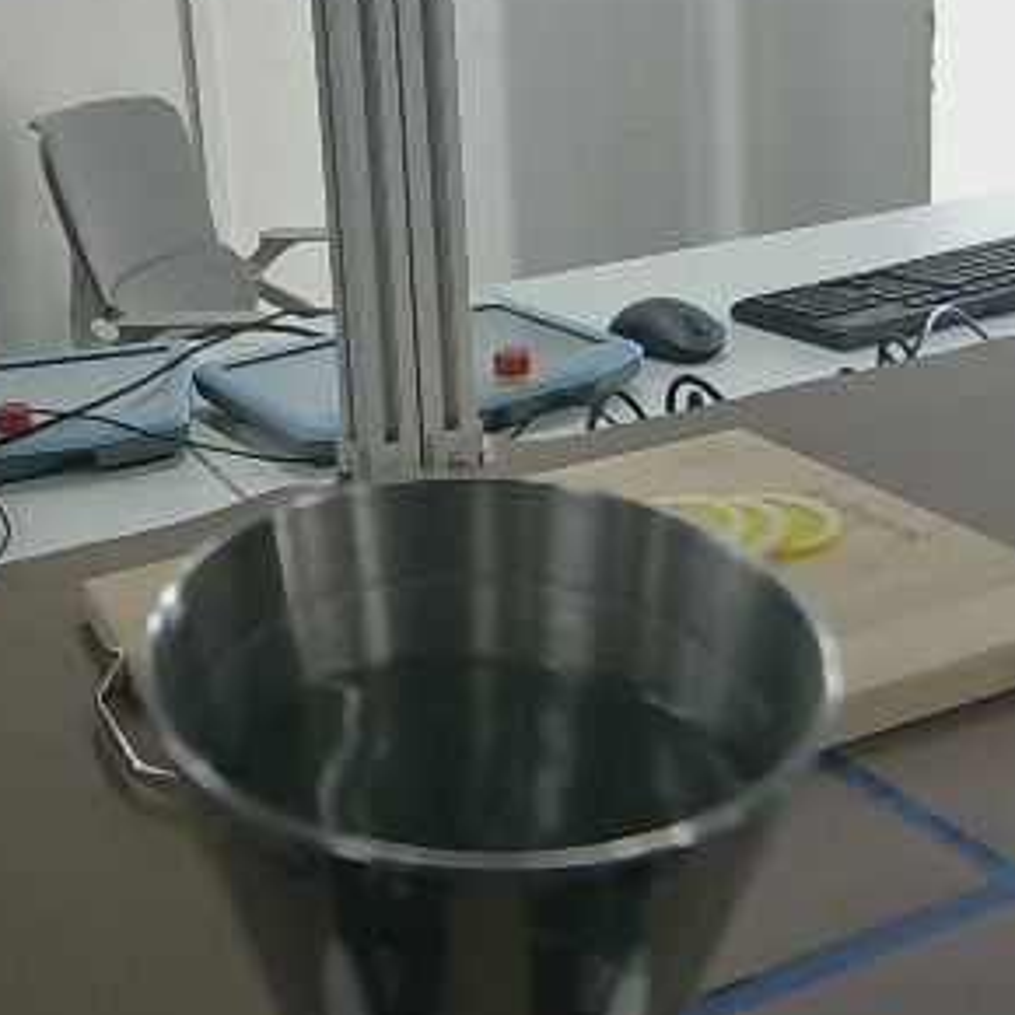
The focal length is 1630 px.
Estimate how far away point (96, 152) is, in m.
2.258
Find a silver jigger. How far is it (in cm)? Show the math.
Location: (456, 932)
Edge pixels: (190, 801), (775, 801)
Size in pixels = 775 - 190 = 585 px
Actual size ≈ 5.9 cm
Distance = focal length · actual size / size in pixels = 1630 · 5.9 / 585 = 16.4 cm
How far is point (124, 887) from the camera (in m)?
0.487
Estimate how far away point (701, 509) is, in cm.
66.2
